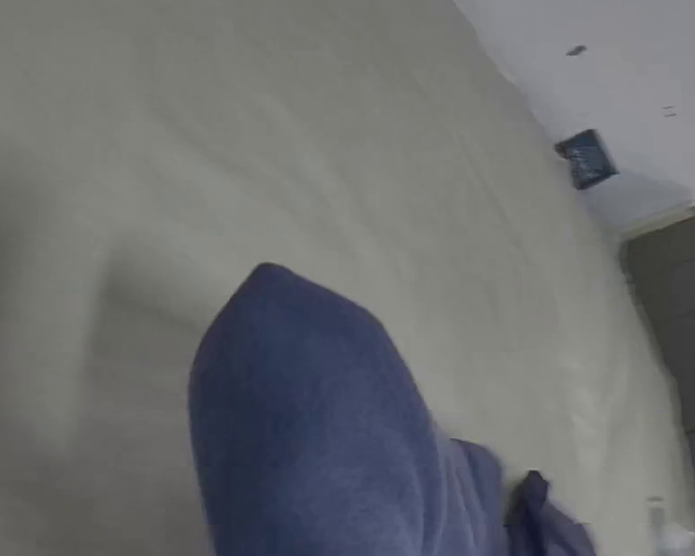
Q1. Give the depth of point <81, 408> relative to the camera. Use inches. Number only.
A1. 5.4

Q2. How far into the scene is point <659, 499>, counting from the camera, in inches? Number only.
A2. 20.4

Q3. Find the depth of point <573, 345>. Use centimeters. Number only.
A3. 45.9

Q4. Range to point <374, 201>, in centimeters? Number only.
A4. 28.8

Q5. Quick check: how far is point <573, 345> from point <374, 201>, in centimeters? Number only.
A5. 28.3

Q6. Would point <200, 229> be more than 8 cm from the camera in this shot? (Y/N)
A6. Y

